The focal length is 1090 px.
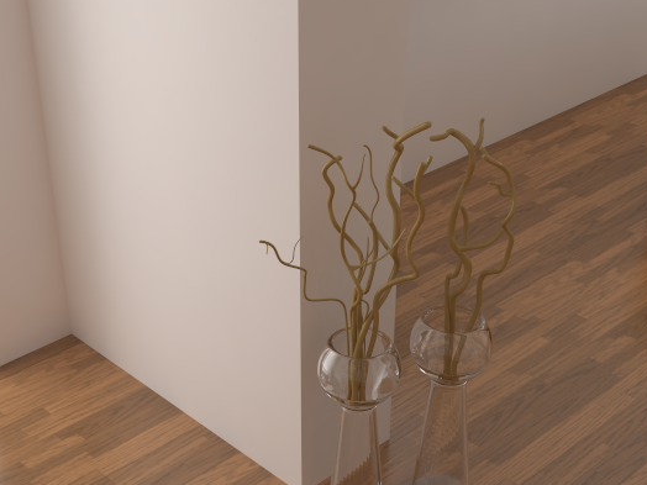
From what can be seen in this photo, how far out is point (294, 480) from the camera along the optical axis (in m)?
2.95

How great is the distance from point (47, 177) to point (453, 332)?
4.58 ft

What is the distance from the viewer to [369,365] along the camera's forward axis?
256 centimetres

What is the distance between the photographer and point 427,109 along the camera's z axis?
4.64 metres

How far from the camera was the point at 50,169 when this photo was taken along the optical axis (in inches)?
132

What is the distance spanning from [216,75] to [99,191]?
0.75 meters

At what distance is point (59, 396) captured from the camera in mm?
3321

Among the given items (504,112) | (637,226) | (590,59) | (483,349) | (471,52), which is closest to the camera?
(483,349)

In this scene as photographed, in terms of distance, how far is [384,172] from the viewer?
8.93ft

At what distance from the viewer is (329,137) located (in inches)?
99.7

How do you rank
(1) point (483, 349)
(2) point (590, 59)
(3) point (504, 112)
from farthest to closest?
(2) point (590, 59) → (3) point (504, 112) → (1) point (483, 349)

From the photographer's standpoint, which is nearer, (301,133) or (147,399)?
(301,133)

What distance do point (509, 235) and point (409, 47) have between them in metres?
2.06

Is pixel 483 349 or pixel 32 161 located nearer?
pixel 483 349

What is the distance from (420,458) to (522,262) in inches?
54.1

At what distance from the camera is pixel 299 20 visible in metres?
2.34

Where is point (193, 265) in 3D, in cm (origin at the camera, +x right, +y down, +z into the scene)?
(-35, 6, 295)

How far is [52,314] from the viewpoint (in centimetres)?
355

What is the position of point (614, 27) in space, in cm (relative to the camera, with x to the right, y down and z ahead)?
(138, -102, 547)

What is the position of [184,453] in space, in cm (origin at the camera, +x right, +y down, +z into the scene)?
(-40, 60, 309)

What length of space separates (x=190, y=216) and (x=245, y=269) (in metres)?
0.23

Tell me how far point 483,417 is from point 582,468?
1.07 feet

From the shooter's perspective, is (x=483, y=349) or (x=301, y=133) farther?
(x=483, y=349)
